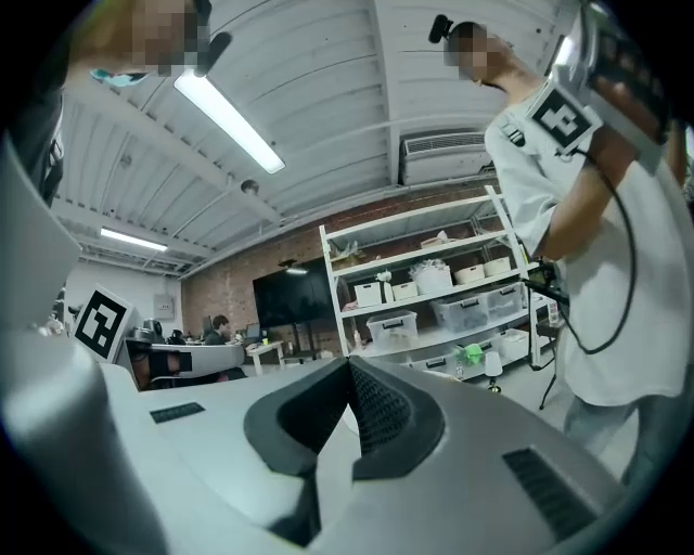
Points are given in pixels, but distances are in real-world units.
Q: what is distance between the spot at pixel (357,132) and the spot at pixel (437,274)
Tell me briefly.
A: Around 1.62m.
Q: Range to the spot at pixel (437,274)? Tell me briefly.
A: Looks like 1.44m.
Q: Along the viewing direction, how far away is the spot at pixel (357,132)? Tell me briefly.
A: 1.34m or so.
Q: Work out whether the spot at pixel (423,166) or the spot at pixel (271,244) is the more distant one. Answer in a sentence.
A: I'd go with the spot at pixel (271,244).
Q: The spot at pixel (313,257) is how far from the camera? Answer in a sentence.
A: I'd say 2.49m.
Q: The spot at pixel (280,349) or the spot at pixel (261,160): which one is nearer the camera? Tell me briefly.
A: The spot at pixel (261,160), I think.
Q: I'd like to know the distance between the spot at pixel (261,160) and the spot at pixel (423,166). Answer in a sentence.
A: It comes to 1.90m.
